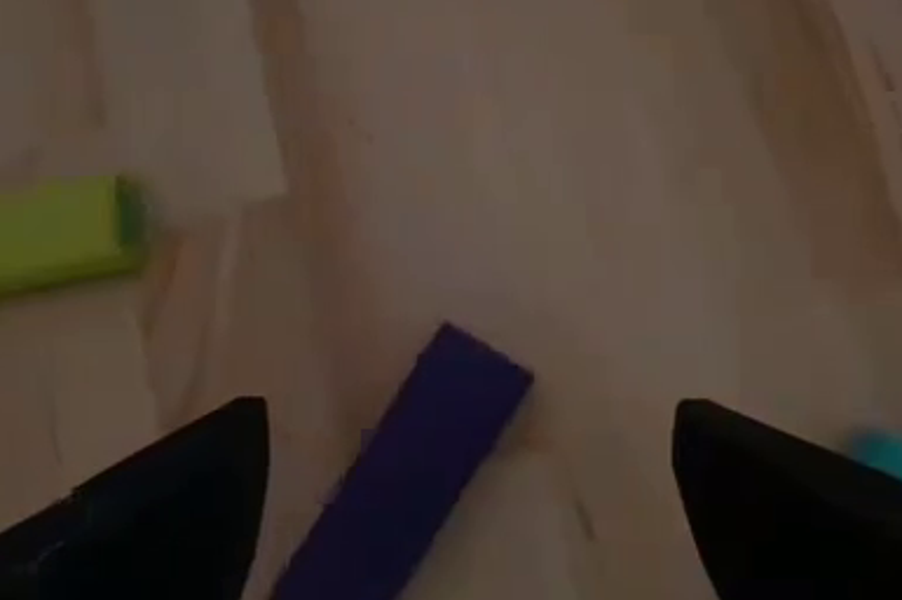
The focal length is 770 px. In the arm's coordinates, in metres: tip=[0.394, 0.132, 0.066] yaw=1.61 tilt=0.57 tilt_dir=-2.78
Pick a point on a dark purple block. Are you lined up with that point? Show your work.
Dark purple block: pixel (401, 488)
Going straight down, the gripper lands at: (509, 424)
Gap right in the picture ~ -0.024 m
Gap up in the picture ~ -0.014 m
Picture right, in the arm's axes = (cos(yaw), sin(yaw)) = (cos(1.61), sin(1.61)) = (-0.039, 0.999)
Picture up, in the arm's axes = (-sin(yaw), cos(yaw)) = (-0.999, -0.039)
Move = gap right * picture right + gap up * picture up = -0.024 * (-0.039, 0.999) + (-0.014) * (-0.999, -0.039) = (0.015, -0.023) m
Goal = tip + move = (0.394, 0.132) + (0.015, -0.023) = (0.409, 0.109) m
Length of the move = sqrt(0.015**2 + (-0.023)**2) = 0.027 m
Lined up (within 0.02 m)? 0.027 >= 0.02, so no
